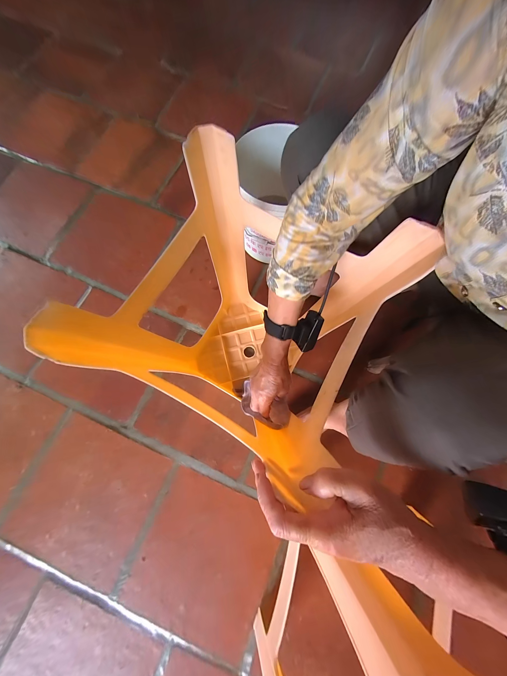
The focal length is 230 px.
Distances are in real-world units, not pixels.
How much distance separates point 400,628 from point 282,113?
1.709 meters

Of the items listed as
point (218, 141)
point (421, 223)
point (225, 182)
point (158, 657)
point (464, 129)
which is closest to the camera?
point (464, 129)

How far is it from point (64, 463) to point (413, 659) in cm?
74.9

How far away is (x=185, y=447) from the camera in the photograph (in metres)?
0.613

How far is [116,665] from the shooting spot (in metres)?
0.511

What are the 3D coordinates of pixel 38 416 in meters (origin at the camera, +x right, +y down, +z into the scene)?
(-0.605, 0.222, 0.633)

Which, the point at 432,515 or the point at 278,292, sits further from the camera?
the point at 432,515

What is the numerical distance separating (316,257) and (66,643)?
97.5cm

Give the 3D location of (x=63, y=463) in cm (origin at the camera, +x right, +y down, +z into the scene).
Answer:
(-49.9, 32.8, 59.2)

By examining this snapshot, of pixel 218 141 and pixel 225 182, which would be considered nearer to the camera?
pixel 218 141

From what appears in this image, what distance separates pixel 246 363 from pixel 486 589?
1.837 ft

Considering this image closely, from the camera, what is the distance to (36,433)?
2.051 ft

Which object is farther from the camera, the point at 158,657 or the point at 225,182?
the point at 158,657

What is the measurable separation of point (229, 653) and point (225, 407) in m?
0.545

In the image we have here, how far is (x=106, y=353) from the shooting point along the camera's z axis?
338 millimetres

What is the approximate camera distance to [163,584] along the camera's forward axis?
0.541 meters

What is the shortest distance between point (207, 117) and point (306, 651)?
2158mm

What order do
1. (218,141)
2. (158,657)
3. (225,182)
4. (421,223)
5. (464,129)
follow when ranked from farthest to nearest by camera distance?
(158,657)
(225,182)
(218,141)
(421,223)
(464,129)

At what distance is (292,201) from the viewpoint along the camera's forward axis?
0.277m

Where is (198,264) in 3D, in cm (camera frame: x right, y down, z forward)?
(-18.4, -24.6, 75.4)

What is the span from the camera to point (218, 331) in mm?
688

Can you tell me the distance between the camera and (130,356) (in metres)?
0.389

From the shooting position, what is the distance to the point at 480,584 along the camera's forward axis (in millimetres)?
159
